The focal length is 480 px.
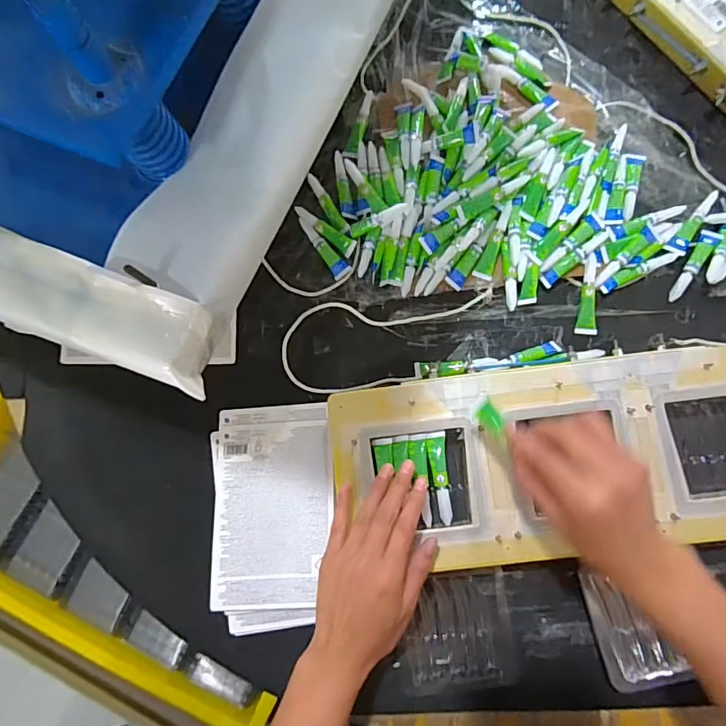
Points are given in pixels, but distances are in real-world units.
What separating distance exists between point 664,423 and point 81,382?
0.570m

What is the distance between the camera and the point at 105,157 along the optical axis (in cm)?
30.6

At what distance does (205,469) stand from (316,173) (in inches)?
13.42

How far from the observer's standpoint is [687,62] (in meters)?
0.517

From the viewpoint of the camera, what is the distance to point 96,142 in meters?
0.301

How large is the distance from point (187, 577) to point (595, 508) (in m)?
0.380

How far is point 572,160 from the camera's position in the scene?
0.493 meters

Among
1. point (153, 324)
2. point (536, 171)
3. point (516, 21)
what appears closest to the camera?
point (153, 324)

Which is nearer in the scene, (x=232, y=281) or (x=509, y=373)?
(x=232, y=281)

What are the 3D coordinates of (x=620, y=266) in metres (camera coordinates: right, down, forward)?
(0.261, -0.098, 0.479)

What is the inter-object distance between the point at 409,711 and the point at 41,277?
47.5 cm

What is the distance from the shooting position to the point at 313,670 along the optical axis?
14.69 inches

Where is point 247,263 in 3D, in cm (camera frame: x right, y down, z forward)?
(-9.1, -7.8, 38.2)

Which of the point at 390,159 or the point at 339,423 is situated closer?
the point at 339,423

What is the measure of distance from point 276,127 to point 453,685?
1.635 ft

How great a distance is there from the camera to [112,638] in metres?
0.673

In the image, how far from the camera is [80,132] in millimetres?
302

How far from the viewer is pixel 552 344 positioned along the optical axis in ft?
1.570

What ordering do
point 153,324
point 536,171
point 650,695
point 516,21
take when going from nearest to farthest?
1. point 153,324
2. point 650,695
3. point 536,171
4. point 516,21

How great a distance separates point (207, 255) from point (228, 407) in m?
0.194

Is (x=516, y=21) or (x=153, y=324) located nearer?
(x=153, y=324)

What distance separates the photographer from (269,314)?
513 mm

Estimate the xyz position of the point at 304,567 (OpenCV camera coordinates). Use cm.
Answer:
(-5.3, 18.7, 44.3)
